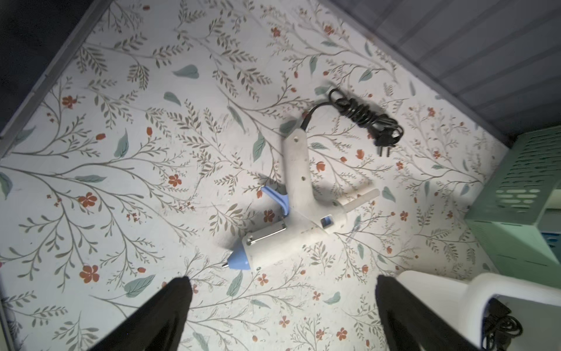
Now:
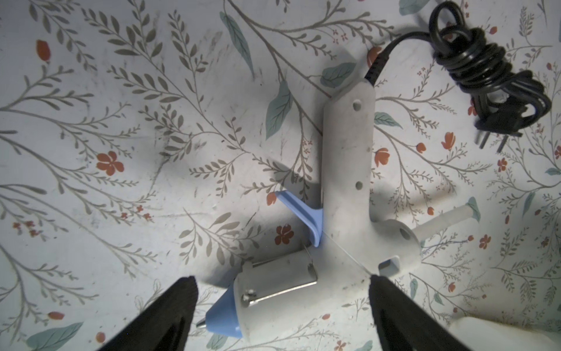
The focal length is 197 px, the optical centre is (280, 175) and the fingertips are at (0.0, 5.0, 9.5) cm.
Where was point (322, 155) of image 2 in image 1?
[285, 168]
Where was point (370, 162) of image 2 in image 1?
[310, 167]
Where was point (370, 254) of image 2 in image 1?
[314, 214]
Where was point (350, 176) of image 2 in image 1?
[298, 173]
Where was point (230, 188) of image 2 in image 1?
[236, 189]
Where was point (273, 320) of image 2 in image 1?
[265, 251]
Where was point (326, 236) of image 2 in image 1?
[290, 208]
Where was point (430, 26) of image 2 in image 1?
[329, 99]
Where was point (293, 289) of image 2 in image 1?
[274, 233]
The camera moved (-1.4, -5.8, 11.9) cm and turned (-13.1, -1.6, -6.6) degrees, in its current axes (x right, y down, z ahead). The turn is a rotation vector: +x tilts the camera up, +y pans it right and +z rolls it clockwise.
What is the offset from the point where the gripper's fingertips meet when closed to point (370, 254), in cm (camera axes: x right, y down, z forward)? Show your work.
Same point in image 1: (314, 214)
Lens distortion: small
With the camera's turn undone = (314, 214) rotated by (13.1, 1.6, 6.6) degrees = (317, 173)
Disparity in y = 173 - 254 = -81 px
Pixels from centre = 173 - 175 = -2 px
Depth = (focal length × move down - pixels from centre × move ahead) / disparity = (197 × (-5.8) - (-2) × 11.9) / (-81) = (-1142.6 - (-23.8)) / (-81) = -1118.8 / (-81) = 13.8 cm
Right of the camera ≈ 6.3 cm
Down from the camera ≈ 5.2 cm
From the fingertips = (right, down, depth) - fingertips = (6.3, 5.2, 13.8) - (0.0, 5.0, 9.5) = (6.3, 0.2, 4.3) cm
Would closing now pinch that exact spot? no
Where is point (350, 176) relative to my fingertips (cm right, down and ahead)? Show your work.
Same point in image 1: (298, 173)
Lens distortion: small
With the camera's turn undone = (298, 173) rotated by (13.1, 1.6, 6.6) degrees = (307, 130)
Disparity in y = 130 - 176 = -46 px
Pixels from centre = 130 - 175 = -45 px
Depth = (focal length × move down - pixels from centre × move ahead) / disparity = (197 × (-5.8) - (-45) × 11.9) / (-46) = (-1142.6 - (-535.5)) / (-46) = -607.1 / (-46) = 13.2 cm
Right of the camera = (x - centre x) × depth / focal length = (350 - 280) × 13.2 / 197 = 4.7 cm
Down from the camera = (y - centre y) × depth / focal length = (176 - 175) × 13.2 / 197 = 0.1 cm
From the fingertips = (right, down, depth) - fingertips = (4.7, 0.1, 13.2) - (0.0, 5.0, 9.5) = (4.7, -4.9, 3.7) cm
Would closing now pinch that exact spot? no
